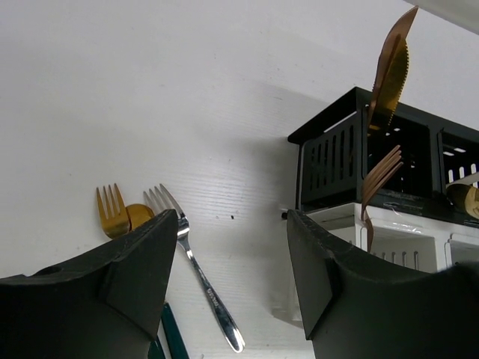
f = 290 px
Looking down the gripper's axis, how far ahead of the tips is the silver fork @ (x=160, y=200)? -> 9.6 cm
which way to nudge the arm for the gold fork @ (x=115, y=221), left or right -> Left
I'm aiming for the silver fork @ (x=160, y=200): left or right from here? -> Left
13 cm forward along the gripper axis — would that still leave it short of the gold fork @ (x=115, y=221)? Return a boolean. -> False
